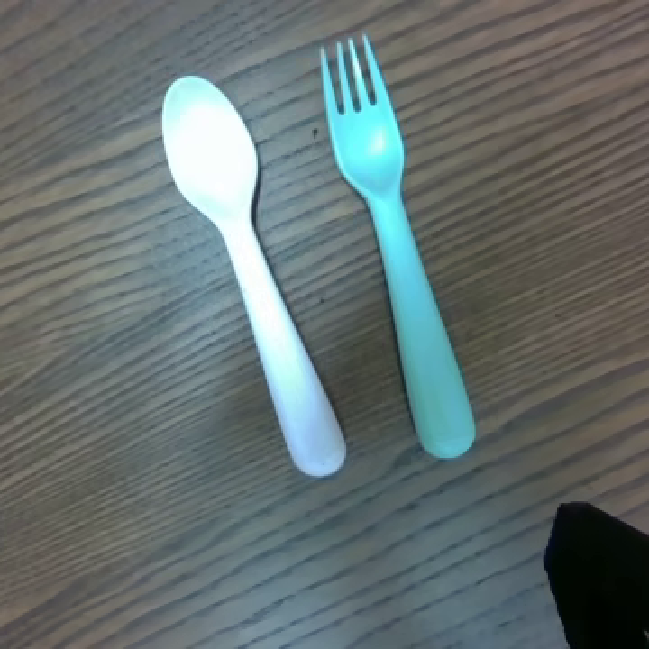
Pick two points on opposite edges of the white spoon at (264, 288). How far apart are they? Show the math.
Physical size ≈ 16.0 cm
Edges: (180, 78), (337, 470)
Size in pixels = √((337 - 180)² + (470 - 78)²) = 422 px
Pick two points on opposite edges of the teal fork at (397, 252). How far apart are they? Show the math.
Physical size ≈ 16.3 cm
Edges: (339, 43), (454, 457)
Size in pixels = √((454 - 339)² + (457 - 43)²) = 430 px
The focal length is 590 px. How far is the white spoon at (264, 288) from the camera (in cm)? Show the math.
Distance from the camera = focal length × physical size / size in pixels = 590 × 16.0 / 422 = 22.4 cm
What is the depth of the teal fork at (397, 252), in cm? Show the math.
Distance from the camera = focal length × physical size / size in pixels = 590 × 16.3 / 430 = 22.4 cm
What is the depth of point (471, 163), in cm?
22.0
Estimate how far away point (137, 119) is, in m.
0.228
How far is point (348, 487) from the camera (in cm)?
23.6
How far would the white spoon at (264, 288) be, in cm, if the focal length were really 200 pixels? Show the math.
Distance from the camera = focal length × physical size / size in pixels = 200 × 16.0 / 422 = 7.6 cm
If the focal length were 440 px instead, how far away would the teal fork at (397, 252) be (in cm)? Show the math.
Distance from the camera = focal length × physical size / size in pixels = 440 × 16.3 / 430 = 16.7 cm
